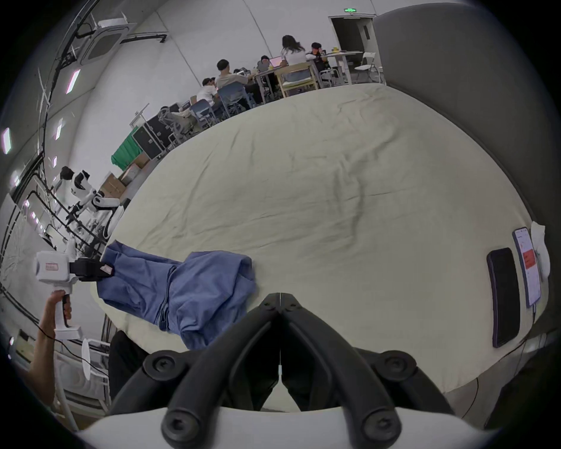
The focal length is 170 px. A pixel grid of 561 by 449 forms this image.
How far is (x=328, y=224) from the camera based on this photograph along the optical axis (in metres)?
0.29

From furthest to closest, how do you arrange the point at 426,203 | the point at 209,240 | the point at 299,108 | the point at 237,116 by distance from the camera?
the point at 237,116
the point at 299,108
the point at 209,240
the point at 426,203

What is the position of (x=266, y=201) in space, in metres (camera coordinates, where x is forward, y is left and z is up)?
(0.378, 0.031, 0.053)

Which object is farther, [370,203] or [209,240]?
[209,240]

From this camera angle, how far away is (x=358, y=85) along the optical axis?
80.5 cm

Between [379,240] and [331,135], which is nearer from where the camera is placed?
[379,240]

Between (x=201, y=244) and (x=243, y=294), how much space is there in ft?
0.62

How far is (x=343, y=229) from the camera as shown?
27.3 cm

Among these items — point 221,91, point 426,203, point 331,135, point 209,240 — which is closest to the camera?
point 426,203

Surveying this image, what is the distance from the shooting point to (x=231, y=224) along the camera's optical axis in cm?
37.3

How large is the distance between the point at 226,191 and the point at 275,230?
229 mm

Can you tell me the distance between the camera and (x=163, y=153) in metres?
4.46

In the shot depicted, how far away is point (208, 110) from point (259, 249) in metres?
3.62

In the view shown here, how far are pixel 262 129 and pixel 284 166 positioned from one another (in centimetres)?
37.6

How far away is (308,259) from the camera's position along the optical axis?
263mm

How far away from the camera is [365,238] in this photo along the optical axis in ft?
0.82

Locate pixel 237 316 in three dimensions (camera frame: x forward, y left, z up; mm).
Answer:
(240, 70, -148)

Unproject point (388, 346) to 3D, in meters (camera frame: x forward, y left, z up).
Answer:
(0.150, -0.138, -0.156)

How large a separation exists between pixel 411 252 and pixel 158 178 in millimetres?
1308

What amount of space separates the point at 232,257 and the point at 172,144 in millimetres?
5638

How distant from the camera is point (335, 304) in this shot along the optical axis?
0.21 metres

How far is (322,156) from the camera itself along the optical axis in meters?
0.41
